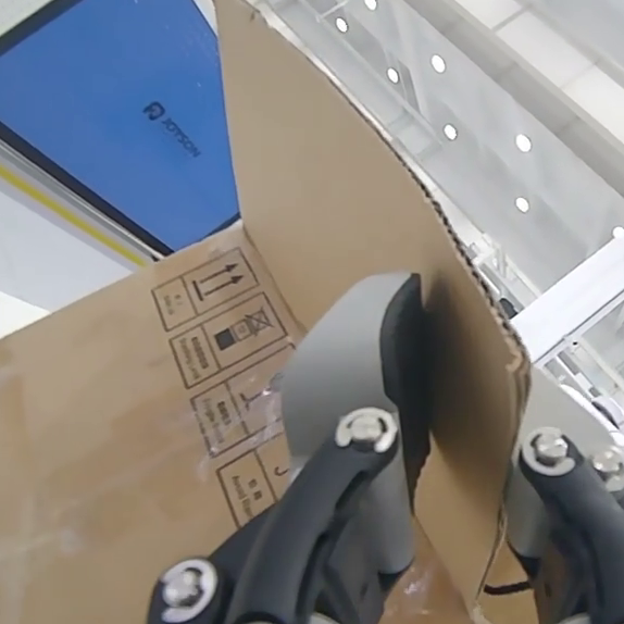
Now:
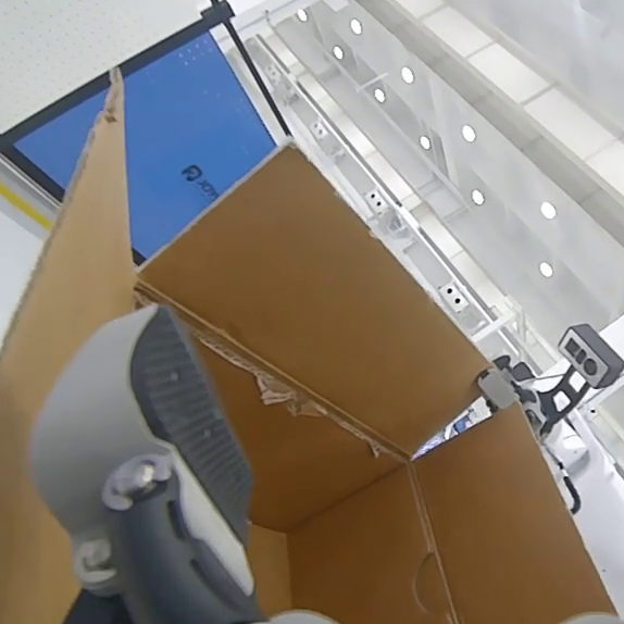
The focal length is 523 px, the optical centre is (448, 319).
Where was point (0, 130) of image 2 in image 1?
out of view
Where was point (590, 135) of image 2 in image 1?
[566, 61]
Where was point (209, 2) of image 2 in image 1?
out of view
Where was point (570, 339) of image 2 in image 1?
moved
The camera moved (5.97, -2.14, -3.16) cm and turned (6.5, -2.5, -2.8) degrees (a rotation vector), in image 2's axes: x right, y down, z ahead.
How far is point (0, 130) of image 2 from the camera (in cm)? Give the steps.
Match in image 1: out of view, so can't triangulate
Depth ~ 196.2 cm
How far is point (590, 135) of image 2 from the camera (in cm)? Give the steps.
Match in image 1: (566, 61)
Lens distortion: small
Without the rotation = (566, 61) rotated by (-6.5, 2.5, 2.8) degrees = (595, 135)
Parallax in x = 595 - 590 = 5 px, too small to triangulate
Depth ~ 741.3 cm
